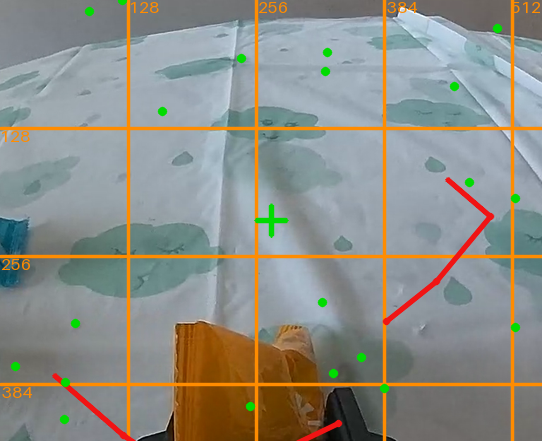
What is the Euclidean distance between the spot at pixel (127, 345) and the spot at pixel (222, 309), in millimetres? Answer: 37
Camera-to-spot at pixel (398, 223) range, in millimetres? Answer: 184
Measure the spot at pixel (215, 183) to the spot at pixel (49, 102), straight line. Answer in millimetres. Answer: 213
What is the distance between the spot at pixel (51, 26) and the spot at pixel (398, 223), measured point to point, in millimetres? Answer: 1178
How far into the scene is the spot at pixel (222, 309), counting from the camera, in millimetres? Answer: 155
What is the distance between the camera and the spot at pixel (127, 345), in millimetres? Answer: 145
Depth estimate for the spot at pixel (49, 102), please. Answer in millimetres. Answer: 326
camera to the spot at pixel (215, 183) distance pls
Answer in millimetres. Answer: 213
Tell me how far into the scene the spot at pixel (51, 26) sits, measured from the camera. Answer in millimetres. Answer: 1001
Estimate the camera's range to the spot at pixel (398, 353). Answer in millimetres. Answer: 136
